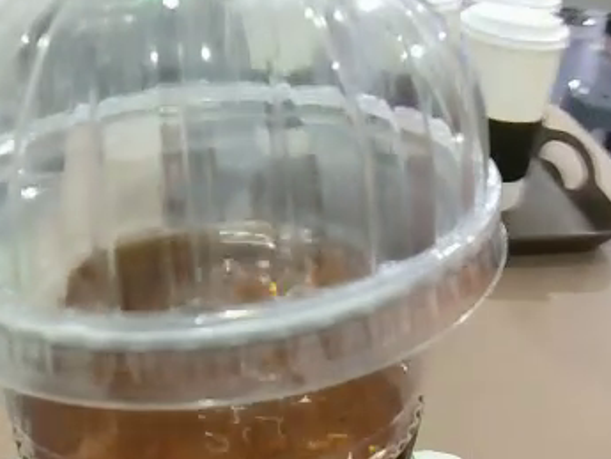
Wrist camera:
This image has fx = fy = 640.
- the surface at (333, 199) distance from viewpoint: 3.1 inches
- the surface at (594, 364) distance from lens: 16.0 inches
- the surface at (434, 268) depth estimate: 3.2 inches
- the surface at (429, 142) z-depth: 3.3 inches
